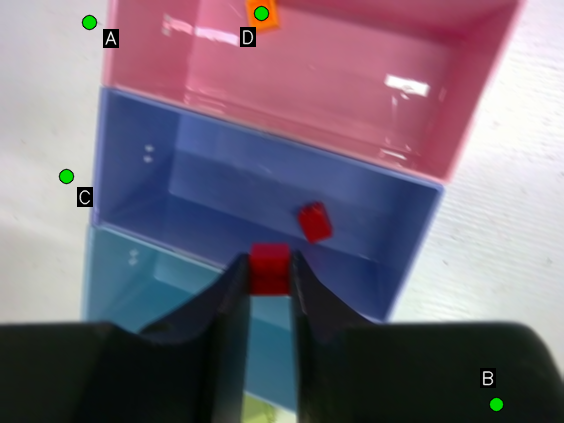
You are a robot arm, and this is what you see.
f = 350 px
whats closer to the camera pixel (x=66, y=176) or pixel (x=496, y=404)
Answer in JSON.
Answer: {"estimate": "pixel (x=496, y=404)"}
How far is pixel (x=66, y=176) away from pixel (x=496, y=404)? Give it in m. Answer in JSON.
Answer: {"estimate_m": 0.314}
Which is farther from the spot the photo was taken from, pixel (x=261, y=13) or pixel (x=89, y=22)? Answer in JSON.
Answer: {"estimate": "pixel (x=89, y=22)"}
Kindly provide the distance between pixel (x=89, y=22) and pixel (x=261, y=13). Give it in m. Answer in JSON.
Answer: {"estimate_m": 0.127}
